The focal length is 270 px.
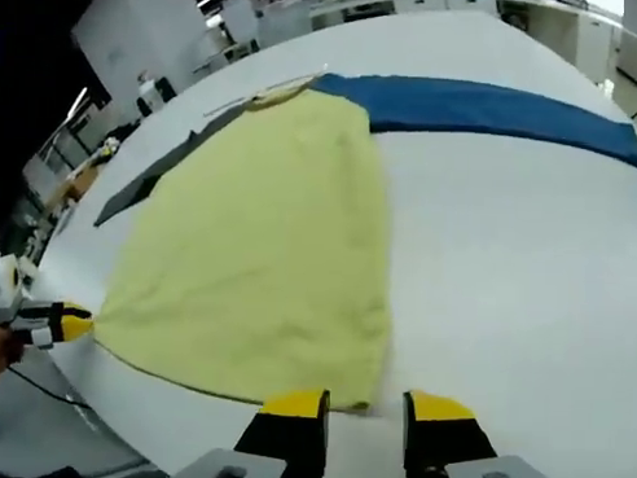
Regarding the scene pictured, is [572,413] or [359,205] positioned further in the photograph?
[359,205]

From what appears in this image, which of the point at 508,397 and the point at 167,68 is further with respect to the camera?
the point at 167,68

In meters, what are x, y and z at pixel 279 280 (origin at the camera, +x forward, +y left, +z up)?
(0.181, 0.027, -0.027)

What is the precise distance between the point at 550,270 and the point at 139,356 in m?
0.325

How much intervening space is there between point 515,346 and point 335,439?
0.337 feet

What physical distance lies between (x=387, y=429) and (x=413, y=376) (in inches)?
1.18

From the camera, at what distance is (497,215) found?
147 mm

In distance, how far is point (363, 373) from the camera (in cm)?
12.4

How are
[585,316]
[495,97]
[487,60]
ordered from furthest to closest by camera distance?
[487,60] → [495,97] → [585,316]

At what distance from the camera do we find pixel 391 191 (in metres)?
0.192

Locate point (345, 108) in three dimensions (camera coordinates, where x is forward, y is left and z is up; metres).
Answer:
(0.281, -0.025, 0.147)

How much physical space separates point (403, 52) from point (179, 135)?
0.490m

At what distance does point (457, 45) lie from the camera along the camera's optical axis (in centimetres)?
35.4

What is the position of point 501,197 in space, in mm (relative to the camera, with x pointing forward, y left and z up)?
(154, -121, 31)

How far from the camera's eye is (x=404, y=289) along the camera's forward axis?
0.474 ft

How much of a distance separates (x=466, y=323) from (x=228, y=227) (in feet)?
0.670

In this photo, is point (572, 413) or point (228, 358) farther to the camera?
point (228, 358)

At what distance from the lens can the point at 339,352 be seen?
0.447 feet

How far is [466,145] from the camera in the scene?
0.194 metres

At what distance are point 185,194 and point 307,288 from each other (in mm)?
241

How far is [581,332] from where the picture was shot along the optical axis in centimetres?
8.6

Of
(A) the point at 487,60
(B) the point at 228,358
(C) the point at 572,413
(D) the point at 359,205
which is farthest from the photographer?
(A) the point at 487,60

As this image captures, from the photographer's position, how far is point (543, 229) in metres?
0.128
